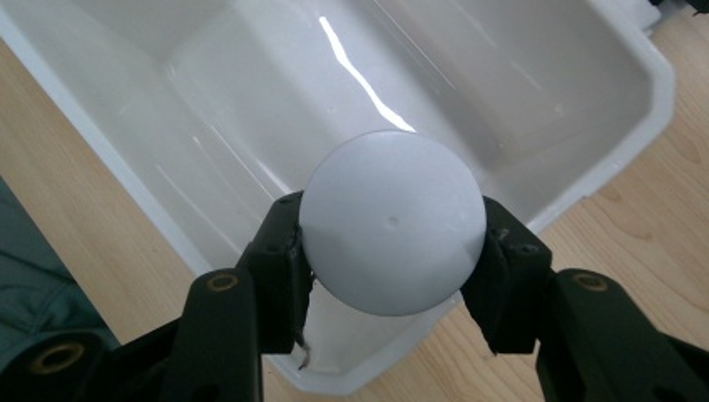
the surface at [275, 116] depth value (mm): 261
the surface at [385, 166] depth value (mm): 85
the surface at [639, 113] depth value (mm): 132
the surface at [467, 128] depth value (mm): 253
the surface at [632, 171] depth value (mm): 248
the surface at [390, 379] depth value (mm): 257
